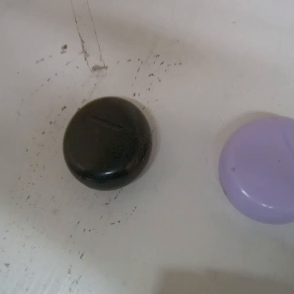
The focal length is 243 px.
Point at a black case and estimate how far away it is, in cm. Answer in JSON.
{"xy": [108, 142], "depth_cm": 12.5}
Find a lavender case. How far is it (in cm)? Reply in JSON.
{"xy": [276, 169], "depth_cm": 10.9}
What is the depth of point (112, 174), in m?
0.123
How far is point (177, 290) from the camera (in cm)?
12.0
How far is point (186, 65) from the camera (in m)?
0.153
